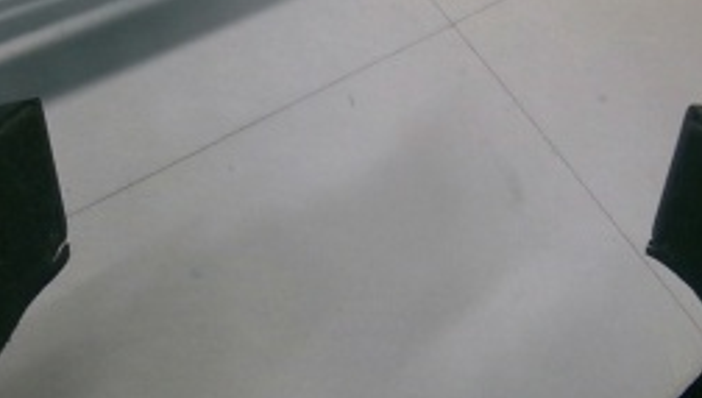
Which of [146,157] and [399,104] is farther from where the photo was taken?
[399,104]

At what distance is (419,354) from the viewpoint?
13.5 cm

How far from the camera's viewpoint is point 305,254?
13.7 centimetres

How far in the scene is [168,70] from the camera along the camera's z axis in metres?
0.144

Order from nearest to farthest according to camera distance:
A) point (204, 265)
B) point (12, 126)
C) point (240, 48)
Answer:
point (12, 126)
point (204, 265)
point (240, 48)

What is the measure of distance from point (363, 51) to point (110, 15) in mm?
66

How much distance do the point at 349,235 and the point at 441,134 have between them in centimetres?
3.9

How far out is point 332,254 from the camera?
0.454 ft

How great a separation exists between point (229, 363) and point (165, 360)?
0.50 inches

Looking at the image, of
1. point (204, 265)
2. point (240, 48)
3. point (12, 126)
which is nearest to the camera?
point (12, 126)

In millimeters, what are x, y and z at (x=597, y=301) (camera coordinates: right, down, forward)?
(60, 25, 152)

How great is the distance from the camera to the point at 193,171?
0.137 m

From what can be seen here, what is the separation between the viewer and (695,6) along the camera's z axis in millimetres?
205

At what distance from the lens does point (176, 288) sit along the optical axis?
126 mm

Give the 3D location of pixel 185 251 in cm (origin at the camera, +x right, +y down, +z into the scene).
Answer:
(-3.6, 1.1, 12.9)

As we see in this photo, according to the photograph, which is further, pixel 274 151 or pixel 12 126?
pixel 274 151

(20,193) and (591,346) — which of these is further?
(591,346)

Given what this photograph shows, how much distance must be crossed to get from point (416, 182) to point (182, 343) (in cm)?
6.7

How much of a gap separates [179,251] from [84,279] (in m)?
0.020

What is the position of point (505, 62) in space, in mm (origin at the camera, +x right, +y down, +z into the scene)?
(44, -39, 174)

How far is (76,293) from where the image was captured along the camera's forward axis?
12.0 cm

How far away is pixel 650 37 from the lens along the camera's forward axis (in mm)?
194
